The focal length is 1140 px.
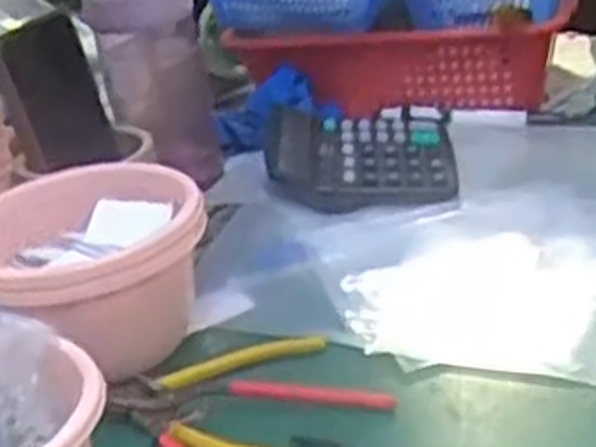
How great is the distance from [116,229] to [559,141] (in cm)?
39.4

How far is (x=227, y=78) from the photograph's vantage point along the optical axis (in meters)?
1.106

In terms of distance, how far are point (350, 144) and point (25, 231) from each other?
27.2cm

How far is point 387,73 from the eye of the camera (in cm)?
101.1

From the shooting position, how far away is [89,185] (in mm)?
760

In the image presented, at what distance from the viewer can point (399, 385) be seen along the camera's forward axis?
0.660 metres

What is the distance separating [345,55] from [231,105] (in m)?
0.161

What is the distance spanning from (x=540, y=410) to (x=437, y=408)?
57mm

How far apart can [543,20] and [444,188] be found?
18.6cm

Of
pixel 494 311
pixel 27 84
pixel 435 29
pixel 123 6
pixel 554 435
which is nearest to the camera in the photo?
pixel 554 435

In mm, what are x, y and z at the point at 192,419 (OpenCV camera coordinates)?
(-59, 110, 644)

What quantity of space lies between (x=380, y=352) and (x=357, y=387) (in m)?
0.046

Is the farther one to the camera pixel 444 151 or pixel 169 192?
pixel 444 151

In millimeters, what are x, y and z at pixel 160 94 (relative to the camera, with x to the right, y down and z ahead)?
(-108, -102, 903)

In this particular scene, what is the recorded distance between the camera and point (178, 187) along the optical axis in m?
0.729

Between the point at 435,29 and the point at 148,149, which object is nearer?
the point at 148,149

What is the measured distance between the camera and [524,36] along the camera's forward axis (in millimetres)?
959

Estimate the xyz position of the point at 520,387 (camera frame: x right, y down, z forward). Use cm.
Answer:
(12.6, 9.3, 64.1)

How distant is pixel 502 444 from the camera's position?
585 mm

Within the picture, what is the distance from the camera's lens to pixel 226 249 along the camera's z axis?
0.817 metres

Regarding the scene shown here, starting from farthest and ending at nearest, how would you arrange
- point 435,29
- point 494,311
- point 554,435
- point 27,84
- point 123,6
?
point 435,29 > point 123,6 > point 27,84 > point 494,311 > point 554,435

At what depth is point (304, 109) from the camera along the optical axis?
949mm
